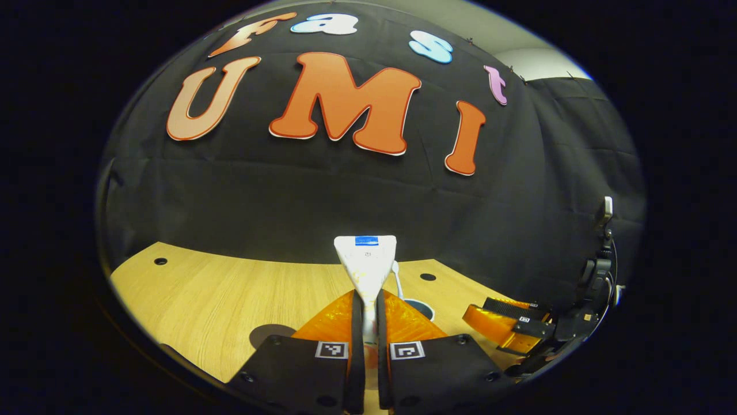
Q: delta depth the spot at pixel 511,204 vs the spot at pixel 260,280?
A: about 9.3 inches
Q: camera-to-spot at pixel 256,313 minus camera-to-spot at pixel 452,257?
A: about -18.0 inches
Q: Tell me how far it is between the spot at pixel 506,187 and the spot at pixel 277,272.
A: about 38.8 inches
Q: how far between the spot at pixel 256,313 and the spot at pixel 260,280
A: about 5.6 inches
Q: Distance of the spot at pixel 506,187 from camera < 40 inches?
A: yes
